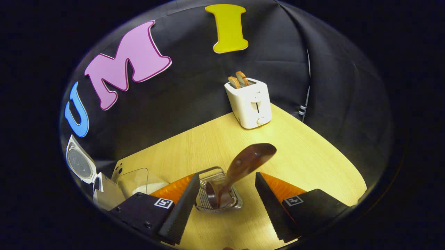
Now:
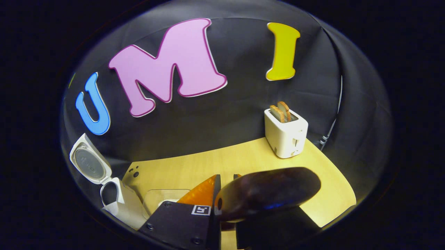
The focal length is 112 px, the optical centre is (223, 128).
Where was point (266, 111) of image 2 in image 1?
[226, 84]
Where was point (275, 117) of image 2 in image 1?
[232, 85]
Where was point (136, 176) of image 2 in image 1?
[120, 172]
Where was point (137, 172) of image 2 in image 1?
[121, 168]
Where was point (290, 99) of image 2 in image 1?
[250, 70]
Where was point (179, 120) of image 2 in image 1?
[140, 106]
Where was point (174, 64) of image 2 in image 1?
[127, 59]
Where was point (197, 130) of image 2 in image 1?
[159, 113]
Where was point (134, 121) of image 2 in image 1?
[106, 115]
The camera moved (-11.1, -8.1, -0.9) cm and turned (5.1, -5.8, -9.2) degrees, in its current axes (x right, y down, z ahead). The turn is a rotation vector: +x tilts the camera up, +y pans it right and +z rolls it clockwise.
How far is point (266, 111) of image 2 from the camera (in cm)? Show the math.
In image 1: (226, 84)
Lens distortion: too large to triangulate
Depth by eye ≈ 47.0 cm
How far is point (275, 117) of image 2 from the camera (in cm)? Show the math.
In image 1: (232, 85)
Lens distortion: too large to triangulate
Depth by eye ≈ 42.4 cm
